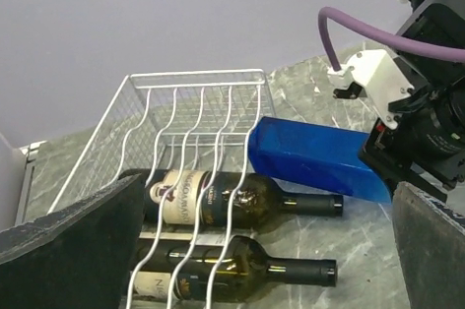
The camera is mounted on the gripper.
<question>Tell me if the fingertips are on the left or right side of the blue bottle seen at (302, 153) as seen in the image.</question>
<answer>Left.</answer>
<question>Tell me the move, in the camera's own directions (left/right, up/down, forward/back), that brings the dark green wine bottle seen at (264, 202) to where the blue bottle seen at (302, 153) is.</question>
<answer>Right 47 mm / up 62 mm / back 21 mm.</answer>
